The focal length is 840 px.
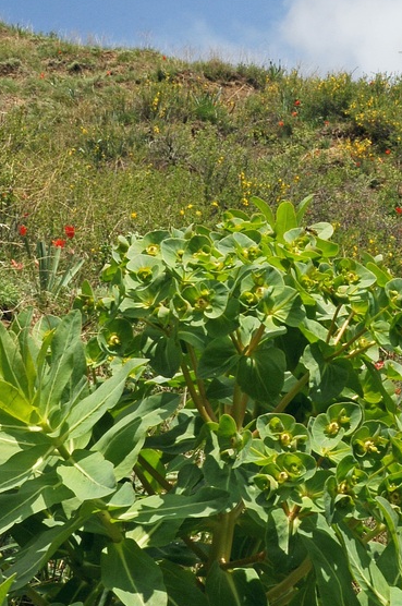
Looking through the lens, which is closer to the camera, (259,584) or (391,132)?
(259,584)

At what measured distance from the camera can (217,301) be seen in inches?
69.0

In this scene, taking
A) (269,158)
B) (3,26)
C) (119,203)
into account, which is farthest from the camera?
(3,26)

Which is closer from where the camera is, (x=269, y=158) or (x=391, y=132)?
(x=269, y=158)

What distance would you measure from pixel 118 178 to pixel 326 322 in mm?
7728

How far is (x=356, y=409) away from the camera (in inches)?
66.6

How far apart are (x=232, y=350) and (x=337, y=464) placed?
363 mm

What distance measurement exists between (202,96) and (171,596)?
15.6m

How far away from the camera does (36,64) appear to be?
17847mm

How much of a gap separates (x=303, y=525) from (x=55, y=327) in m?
0.78

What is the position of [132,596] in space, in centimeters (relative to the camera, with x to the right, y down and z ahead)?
(-13, 55, 153)

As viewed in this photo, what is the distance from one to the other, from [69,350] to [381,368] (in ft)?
2.59

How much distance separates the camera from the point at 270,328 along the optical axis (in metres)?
1.70

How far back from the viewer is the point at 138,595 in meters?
1.54

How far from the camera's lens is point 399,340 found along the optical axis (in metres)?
1.83

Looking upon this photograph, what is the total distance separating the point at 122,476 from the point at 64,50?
18.4m

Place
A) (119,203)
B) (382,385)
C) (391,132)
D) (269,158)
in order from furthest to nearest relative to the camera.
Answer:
(391,132)
(269,158)
(119,203)
(382,385)

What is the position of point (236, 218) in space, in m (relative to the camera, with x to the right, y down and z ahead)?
(0.09, -0.20, 2.09)

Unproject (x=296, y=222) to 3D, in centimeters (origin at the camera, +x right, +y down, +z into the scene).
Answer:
(25, -20, 223)

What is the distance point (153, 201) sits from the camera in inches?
330

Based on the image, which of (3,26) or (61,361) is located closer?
(61,361)

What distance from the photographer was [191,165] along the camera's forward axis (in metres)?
12.1

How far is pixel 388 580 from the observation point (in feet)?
5.13
